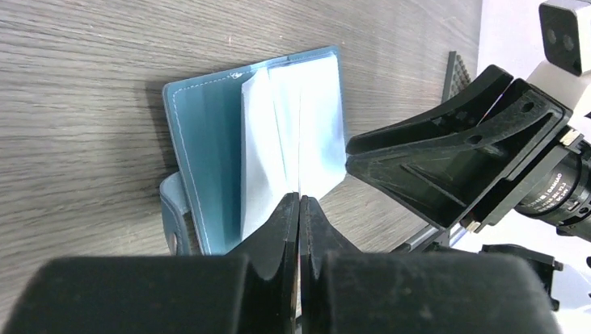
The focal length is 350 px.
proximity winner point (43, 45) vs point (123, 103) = point (43, 45)
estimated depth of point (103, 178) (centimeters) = 15
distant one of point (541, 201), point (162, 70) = point (541, 201)
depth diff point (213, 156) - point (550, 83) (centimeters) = -4
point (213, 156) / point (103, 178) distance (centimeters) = 5
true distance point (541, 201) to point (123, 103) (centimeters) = 25
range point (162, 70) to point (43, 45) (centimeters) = 5
